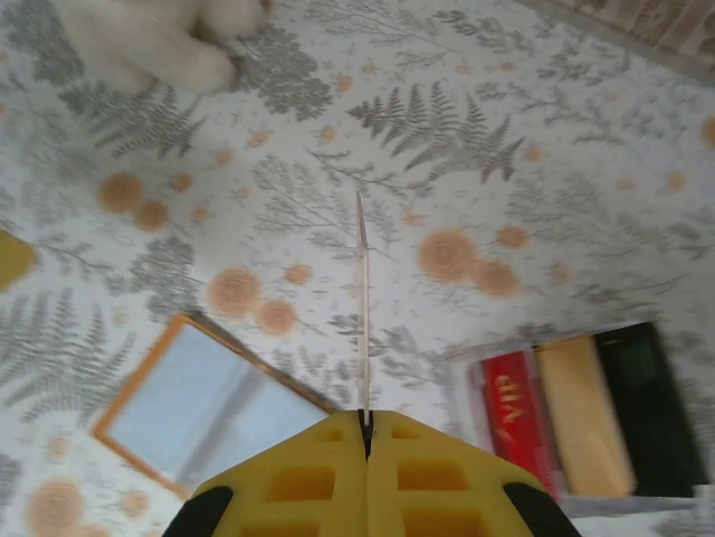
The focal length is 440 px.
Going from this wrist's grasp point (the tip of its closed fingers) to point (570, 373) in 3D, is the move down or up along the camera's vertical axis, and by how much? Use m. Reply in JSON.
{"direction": "down", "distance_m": 0.028}

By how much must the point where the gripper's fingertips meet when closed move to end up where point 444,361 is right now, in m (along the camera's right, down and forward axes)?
(0.060, 0.034, 0.229)

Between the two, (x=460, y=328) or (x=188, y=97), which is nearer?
(x=460, y=328)

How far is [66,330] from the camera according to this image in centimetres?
34.7

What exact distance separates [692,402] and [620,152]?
0.204 meters

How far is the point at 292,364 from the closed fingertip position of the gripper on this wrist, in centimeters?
24.4

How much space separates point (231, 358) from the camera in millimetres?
322

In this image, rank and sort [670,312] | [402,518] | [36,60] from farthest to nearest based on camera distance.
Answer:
[36,60] → [670,312] → [402,518]

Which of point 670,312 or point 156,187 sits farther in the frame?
point 156,187

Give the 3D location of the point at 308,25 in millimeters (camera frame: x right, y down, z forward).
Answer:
(-52, -244, 436)

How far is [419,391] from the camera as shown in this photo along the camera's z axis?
31.7 cm

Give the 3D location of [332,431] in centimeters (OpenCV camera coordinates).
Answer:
(-0.5, 3.0, 8.1)

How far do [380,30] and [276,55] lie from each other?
105 mm

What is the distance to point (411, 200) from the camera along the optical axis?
36.6cm

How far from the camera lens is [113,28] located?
1.121ft

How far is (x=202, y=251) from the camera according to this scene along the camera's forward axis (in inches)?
14.28

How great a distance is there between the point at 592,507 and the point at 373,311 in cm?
19.5

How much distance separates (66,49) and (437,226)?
422 mm

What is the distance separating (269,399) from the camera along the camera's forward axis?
0.311m

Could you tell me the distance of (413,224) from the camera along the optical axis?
0.360 metres

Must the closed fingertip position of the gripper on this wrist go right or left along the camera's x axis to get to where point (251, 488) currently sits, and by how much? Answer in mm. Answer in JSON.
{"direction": "left", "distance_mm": 17}

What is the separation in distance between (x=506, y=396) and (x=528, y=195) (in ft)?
0.564

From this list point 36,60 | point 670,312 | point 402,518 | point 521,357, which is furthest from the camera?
point 36,60

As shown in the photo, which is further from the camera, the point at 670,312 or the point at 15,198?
the point at 15,198

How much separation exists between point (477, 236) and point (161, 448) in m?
0.284

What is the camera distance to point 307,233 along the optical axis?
362 mm

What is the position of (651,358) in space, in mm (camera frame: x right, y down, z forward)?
(167, 52, 247)
